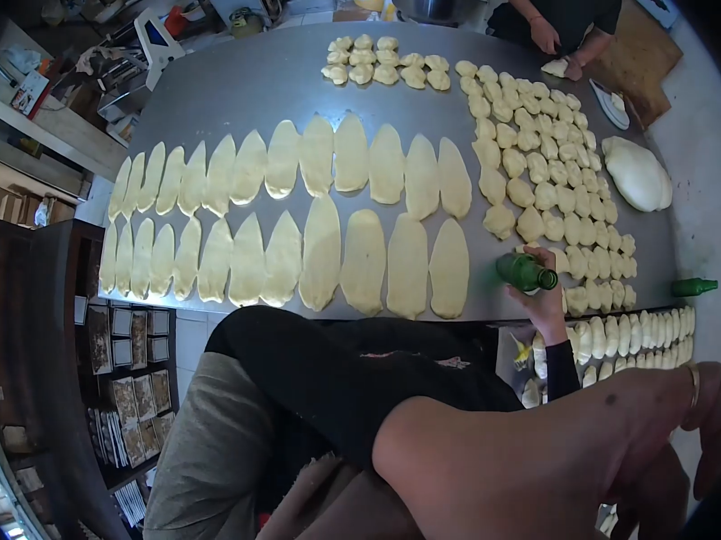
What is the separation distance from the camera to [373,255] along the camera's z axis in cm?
51.5

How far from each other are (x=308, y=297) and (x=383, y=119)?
416 millimetres

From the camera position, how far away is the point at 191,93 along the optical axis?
577 mm

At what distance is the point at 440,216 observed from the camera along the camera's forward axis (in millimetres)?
518

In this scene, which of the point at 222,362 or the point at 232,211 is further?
the point at 232,211

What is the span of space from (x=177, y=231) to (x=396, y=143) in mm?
521

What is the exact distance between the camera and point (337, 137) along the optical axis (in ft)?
1.792

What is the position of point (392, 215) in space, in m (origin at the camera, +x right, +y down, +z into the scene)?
(0.061, -0.104, 0.523)

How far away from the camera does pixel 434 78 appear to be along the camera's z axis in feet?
1.749

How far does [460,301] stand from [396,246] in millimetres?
159

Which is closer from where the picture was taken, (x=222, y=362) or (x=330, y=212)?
(x=222, y=362)

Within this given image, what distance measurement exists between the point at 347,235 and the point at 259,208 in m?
0.191

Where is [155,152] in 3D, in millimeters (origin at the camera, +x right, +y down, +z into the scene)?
(-549, -324, 552)

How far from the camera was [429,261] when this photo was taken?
511 millimetres

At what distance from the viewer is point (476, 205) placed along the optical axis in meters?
0.520

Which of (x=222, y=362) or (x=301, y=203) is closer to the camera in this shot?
(x=222, y=362)

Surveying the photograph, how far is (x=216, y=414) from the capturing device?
15.6 cm

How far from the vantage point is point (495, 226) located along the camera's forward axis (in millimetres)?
499

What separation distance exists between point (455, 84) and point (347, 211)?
1.454ft

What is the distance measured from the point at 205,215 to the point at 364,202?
0.345 metres

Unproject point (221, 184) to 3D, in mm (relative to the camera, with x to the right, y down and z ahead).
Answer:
(-304, -190, 536)
